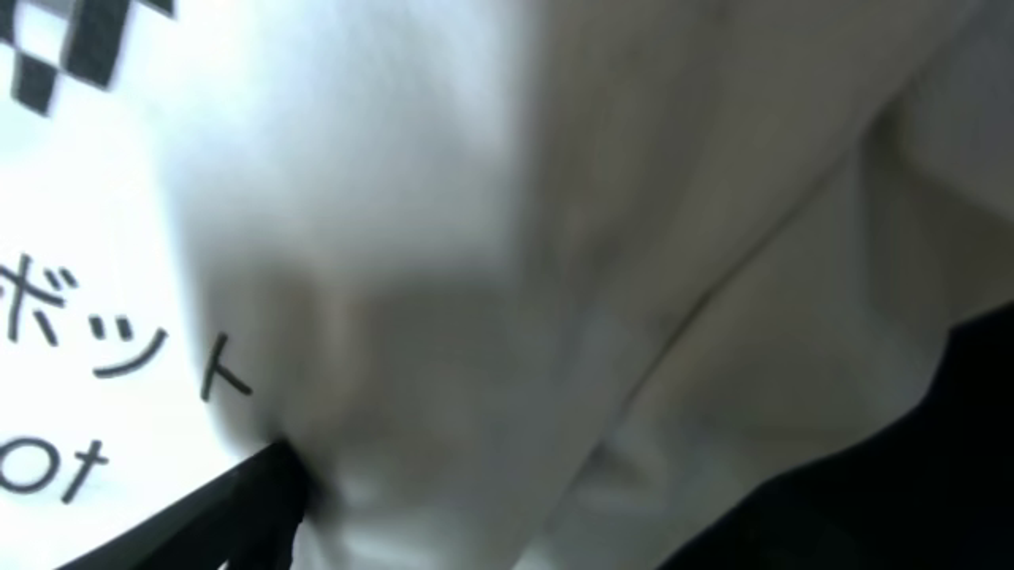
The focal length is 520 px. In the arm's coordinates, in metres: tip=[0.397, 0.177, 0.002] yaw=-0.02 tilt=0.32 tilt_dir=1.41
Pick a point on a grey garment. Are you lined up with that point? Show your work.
Grey garment: pixel (596, 236)
Going straight down, the gripper lands at: (505, 467)
Gap right in the image: about 0.013 m
Gap up in the image: about 0.043 m
Image right, in the arm's axes = (cos(yaw), sin(yaw)) = (cos(-0.02), sin(-0.02)) = (1.000, -0.020)
Image up, in the arm's axes = (-sin(yaw), cos(yaw)) = (0.020, 1.000)
Move = gap right * image right + gap up * image up = 0.013 * (1.000, -0.020) + 0.043 * (0.020, 1.000) = (0.014, 0.043) m
New position = tip + move = (0.397, 0.177) + (0.014, 0.043) = (0.411, 0.220) m
Length of the move = sqrt(0.014^2 + 0.043^2) = 0.045 m
Lined up (within 0.02 m)? 0.045 >= 0.02, so no
